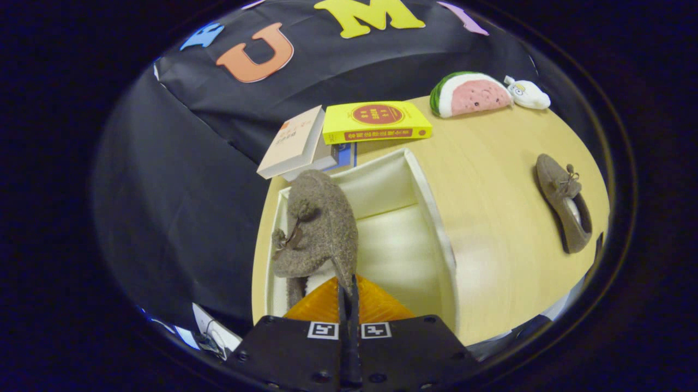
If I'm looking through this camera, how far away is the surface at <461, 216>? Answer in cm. 26.7 centimetres.
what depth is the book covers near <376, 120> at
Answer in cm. 39.7 centimetres.
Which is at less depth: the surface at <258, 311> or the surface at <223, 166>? The surface at <258, 311>.
